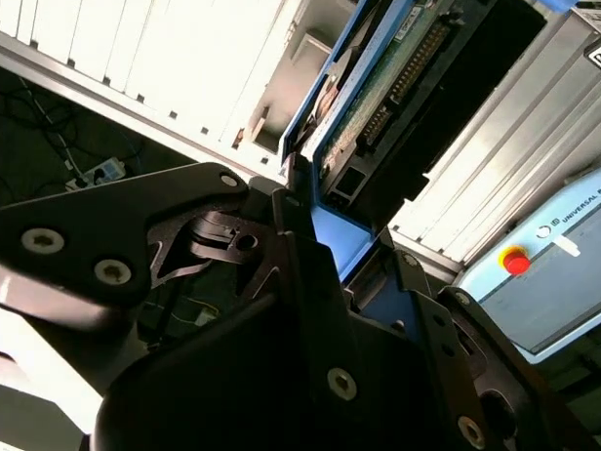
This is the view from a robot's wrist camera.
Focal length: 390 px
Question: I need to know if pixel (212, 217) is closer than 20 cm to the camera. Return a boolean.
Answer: true

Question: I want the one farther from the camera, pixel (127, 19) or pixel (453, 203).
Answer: pixel (453, 203)

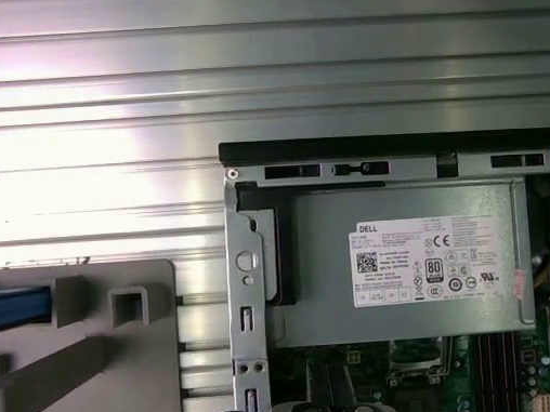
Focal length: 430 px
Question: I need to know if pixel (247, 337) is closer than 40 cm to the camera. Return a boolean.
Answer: true

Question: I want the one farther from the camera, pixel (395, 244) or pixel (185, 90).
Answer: pixel (185, 90)

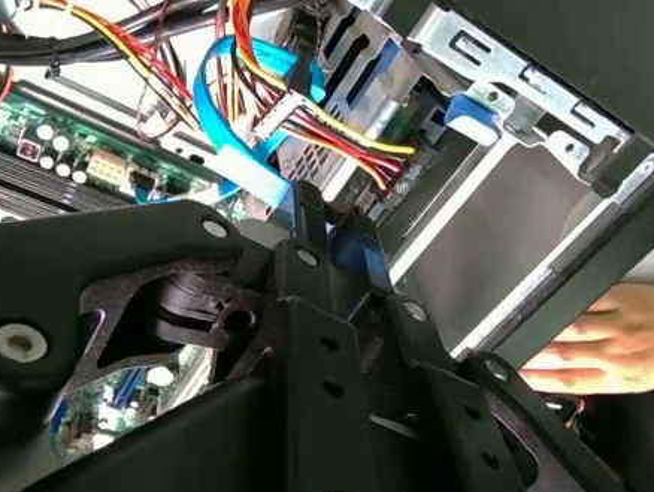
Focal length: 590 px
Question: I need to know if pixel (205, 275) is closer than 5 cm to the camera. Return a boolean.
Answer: false

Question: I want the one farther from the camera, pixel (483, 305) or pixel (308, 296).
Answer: pixel (483, 305)

